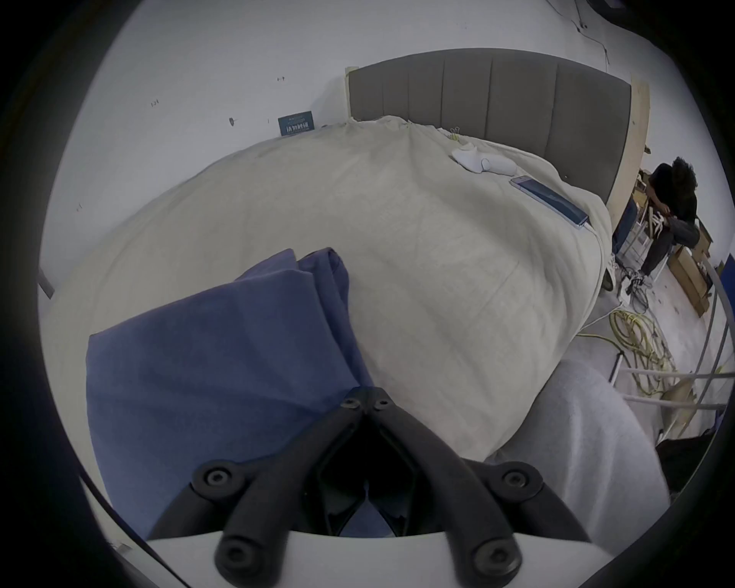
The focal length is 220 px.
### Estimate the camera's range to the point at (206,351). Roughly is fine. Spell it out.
Eleven centimetres

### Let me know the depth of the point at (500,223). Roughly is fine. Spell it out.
Twenty-two centimetres

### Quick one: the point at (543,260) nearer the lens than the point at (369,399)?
No

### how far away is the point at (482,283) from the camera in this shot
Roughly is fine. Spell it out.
Sixteen centimetres

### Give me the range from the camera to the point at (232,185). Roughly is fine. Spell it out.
Thirty-five centimetres

